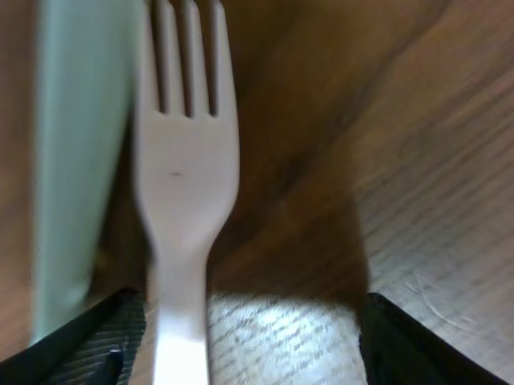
what is distance of the handle located at (182, 337) to the camera
Options: 21.7 centimeters | 46.6 centimeters | 10.1 centimeters | 100.1 centimeters
Answer: 10.1 centimeters
Tell me the sideways offset of the handle located at (182, 337) relative to the end effector. Report lengths in centimeters.
Answer: 1.9 centimeters to the left.
